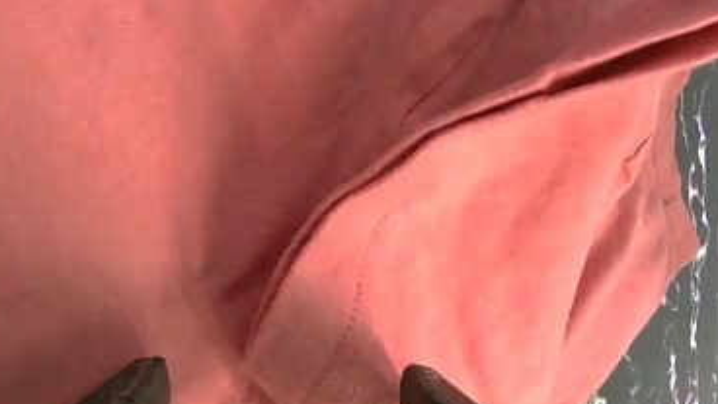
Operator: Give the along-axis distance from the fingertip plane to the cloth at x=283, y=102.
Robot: approx. 4.9 cm
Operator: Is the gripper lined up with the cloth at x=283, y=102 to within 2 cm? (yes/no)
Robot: no
